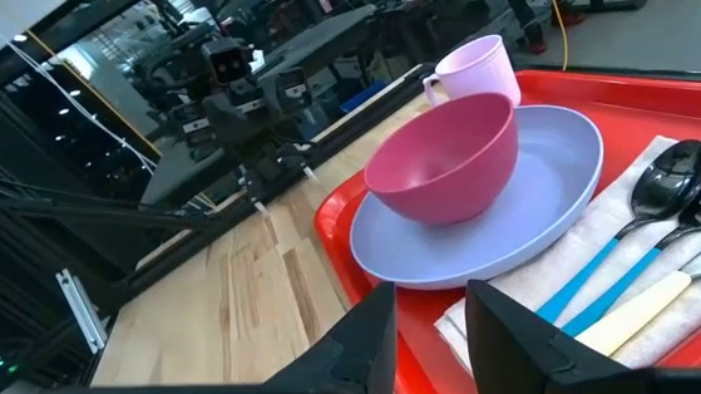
Query: What distance along the pointing axis separates the jaws from the spoon located at (665, 177) (m)?
Result: 0.184 m
Query: Relative to my gripper, is the napkin located at (528, 286) on the left or the right?
Result: right
Query: Before grasping the spoon located at (665, 177), should you move the gripper right?
Result: yes
Query: how far ahead of the gripper tips is the napkin located at (528, 286) along its axis
Give it in m.
Result: 0.167 m
